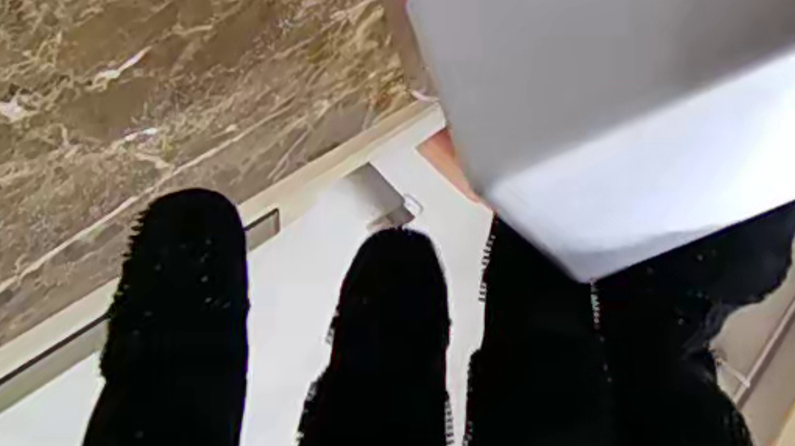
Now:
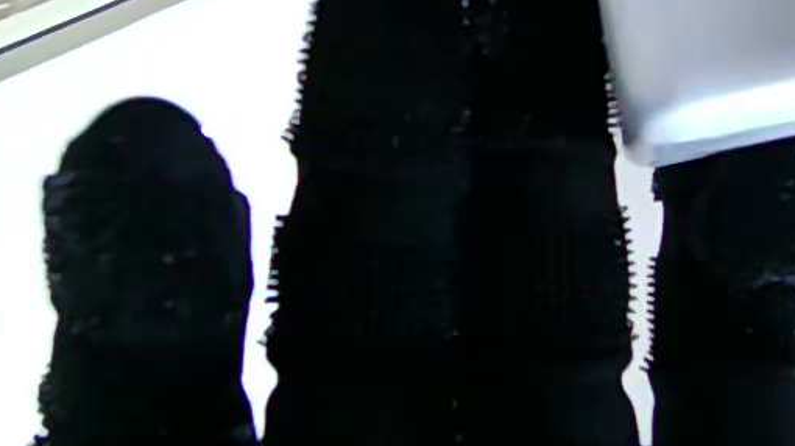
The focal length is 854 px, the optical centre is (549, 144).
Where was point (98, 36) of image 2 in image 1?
[87, 355]
